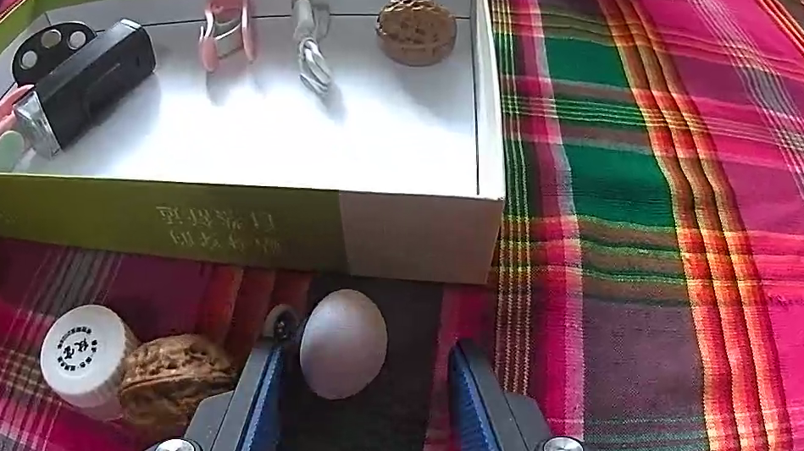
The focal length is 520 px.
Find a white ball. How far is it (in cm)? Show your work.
Position in the image: (345, 339)
Edges: (343, 289), (343, 398)
Span in pixels = 398 − 289 = 109 px
Physical span ≈ 2.5 cm
Distance = focal length × physical span / span in pixels = 520 × 2.5 / 109 = 11.9 cm
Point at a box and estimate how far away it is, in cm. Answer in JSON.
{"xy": [288, 190], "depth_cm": 11.9}
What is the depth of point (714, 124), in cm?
17.8
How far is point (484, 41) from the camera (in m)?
0.167
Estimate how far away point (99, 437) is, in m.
0.117
